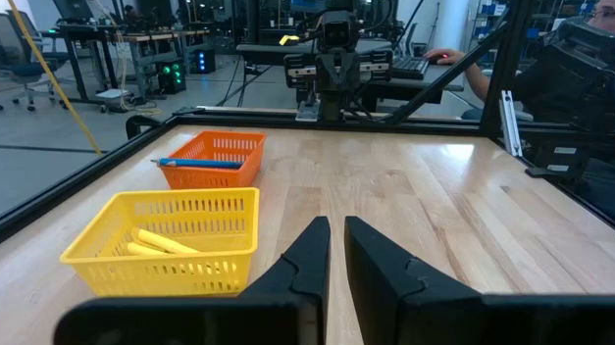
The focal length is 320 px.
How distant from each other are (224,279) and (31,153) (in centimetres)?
332.0

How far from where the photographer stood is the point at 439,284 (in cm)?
6.0

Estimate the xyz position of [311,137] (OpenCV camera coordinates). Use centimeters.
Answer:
(0.8, -7.5, 68.9)

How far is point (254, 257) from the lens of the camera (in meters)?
0.337

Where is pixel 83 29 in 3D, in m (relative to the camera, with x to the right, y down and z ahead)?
(-2.476, -1.580, 3.510)

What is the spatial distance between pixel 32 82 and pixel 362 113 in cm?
524.4

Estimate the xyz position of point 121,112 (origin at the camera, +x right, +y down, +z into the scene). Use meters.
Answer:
(-2.238, -0.724, 3.804)

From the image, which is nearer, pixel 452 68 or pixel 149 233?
pixel 149 233

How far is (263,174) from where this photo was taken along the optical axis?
1.702 feet

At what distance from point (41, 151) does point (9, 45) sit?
2.240 meters

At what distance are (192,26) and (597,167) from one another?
17.626 feet

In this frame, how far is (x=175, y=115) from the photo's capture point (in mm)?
759

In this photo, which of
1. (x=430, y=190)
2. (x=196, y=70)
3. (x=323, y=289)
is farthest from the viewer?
(x=196, y=70)

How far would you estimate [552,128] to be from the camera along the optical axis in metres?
0.716

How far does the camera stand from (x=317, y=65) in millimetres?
533

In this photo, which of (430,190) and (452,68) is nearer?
(430,190)

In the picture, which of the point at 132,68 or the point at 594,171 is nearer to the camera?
the point at 594,171

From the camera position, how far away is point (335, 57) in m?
0.529

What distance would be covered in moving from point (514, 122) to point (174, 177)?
65.5 cm

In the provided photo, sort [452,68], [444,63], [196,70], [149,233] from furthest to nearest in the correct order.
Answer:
[196,70], [444,63], [452,68], [149,233]

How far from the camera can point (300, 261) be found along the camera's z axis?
0.234ft

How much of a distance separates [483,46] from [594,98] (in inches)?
11.30

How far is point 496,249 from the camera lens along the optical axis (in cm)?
35.4
